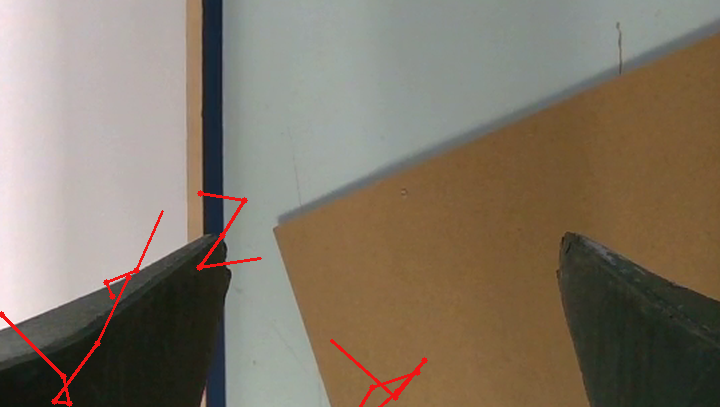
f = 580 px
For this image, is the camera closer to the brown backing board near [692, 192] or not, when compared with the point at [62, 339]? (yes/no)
no
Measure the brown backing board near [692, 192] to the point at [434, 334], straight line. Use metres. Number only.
0.155
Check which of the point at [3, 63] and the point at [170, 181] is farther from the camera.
point at [3, 63]
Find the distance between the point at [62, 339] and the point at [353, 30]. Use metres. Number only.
0.293
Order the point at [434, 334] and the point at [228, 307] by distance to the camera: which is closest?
point at [434, 334]
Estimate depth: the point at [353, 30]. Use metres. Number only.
0.347
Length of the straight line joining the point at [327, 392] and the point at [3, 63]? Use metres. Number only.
0.407
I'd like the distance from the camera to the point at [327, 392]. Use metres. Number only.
0.372
